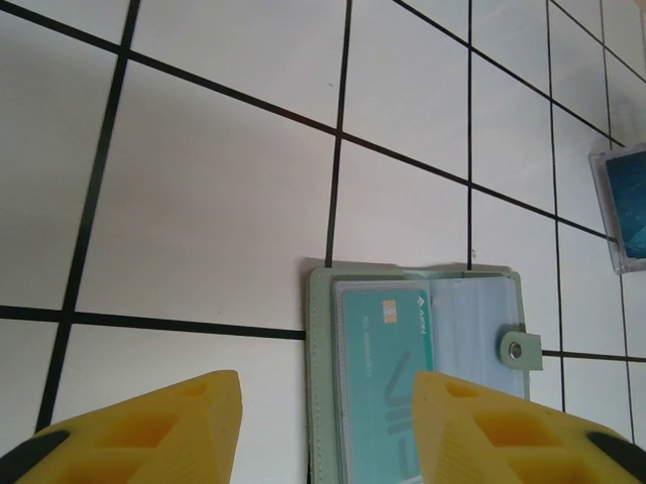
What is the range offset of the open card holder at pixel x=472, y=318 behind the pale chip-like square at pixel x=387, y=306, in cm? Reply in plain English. Compared with the pale chip-like square at pixel x=387, y=306, the open card holder at pixel x=472, y=318 is farther from the lens by 3 cm.
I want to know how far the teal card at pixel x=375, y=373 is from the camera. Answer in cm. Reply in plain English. Along the camera's viewing axis, the teal card at pixel x=375, y=373 is 18 cm out.
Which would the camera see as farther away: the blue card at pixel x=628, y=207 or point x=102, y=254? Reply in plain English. As for the blue card at pixel x=628, y=207 and point x=102, y=254, the farther away is the blue card at pixel x=628, y=207.
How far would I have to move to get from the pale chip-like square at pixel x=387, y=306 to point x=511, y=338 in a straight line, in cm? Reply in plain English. The distance separating the pale chip-like square at pixel x=387, y=306 and point x=511, y=338 is roughly 10 cm.
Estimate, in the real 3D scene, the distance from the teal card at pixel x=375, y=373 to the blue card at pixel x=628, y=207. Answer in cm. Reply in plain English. Straight-line distance, the teal card at pixel x=375, y=373 to the blue card at pixel x=628, y=207: 29 cm.
